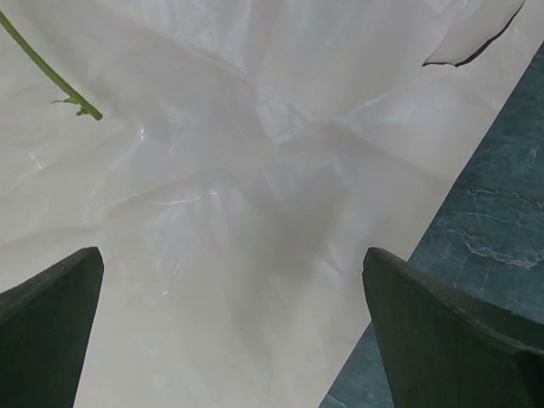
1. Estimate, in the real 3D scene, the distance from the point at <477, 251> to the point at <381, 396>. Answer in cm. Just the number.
9.5
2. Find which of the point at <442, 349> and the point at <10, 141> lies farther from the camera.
point at <10, 141>
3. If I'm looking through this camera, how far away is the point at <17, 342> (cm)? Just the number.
9.0
